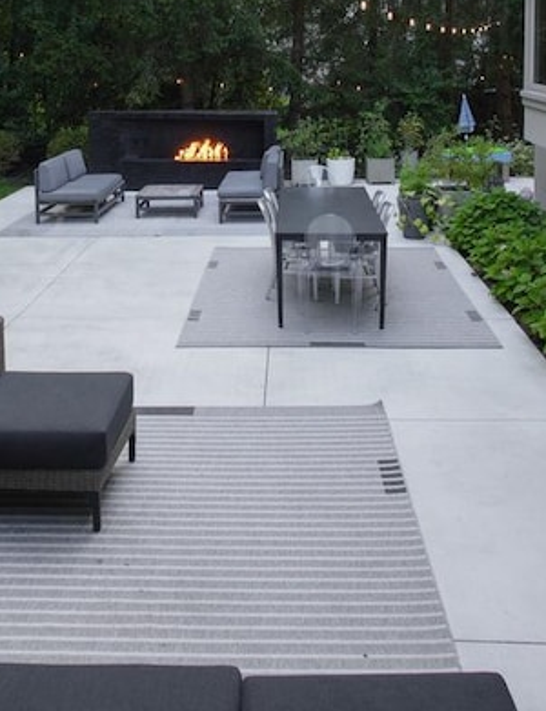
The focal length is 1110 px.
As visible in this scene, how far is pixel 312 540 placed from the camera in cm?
543

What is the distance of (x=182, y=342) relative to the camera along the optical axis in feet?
29.1

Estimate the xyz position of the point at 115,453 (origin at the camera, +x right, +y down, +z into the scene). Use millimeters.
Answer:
(-814, 503, 5722)

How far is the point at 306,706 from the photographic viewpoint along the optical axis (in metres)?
3.25

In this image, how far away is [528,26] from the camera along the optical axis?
12000 mm

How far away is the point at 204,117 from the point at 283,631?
47.9ft

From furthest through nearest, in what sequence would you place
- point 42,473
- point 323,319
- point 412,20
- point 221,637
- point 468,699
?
point 412,20 → point 323,319 → point 42,473 → point 221,637 → point 468,699

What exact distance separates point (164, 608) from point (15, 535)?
1057mm

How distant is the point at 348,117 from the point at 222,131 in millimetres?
3702

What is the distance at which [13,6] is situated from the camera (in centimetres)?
2000

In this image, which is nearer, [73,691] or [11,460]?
[73,691]

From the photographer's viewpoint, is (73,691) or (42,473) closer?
(73,691)

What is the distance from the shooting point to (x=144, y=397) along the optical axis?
24.8 feet

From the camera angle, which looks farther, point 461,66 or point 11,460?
point 461,66

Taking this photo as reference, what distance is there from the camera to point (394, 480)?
615 cm

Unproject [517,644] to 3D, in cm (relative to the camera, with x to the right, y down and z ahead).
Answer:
(94, 112, 456)

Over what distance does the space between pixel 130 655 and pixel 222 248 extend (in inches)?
354

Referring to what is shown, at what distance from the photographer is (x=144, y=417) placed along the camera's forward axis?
7.15 metres

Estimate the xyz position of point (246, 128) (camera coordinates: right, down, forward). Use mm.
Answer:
(-439, -3811, 18297)

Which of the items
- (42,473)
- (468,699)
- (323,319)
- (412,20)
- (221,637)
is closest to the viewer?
(468,699)

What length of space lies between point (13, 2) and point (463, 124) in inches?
339

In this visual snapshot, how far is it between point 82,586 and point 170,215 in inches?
438

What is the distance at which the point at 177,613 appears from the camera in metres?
4.76
